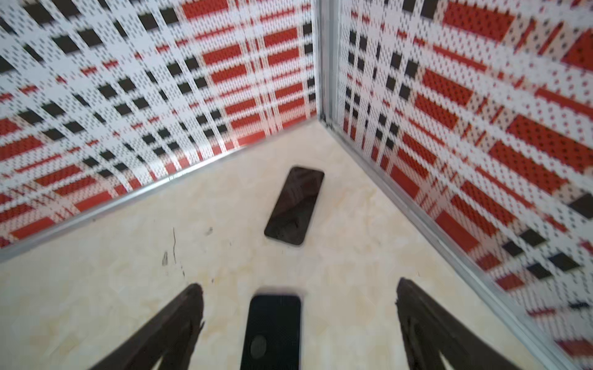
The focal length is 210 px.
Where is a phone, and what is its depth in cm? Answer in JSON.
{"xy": [293, 205], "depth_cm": 35.2}
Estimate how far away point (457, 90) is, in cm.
25.2
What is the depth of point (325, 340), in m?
0.25
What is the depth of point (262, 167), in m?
0.43
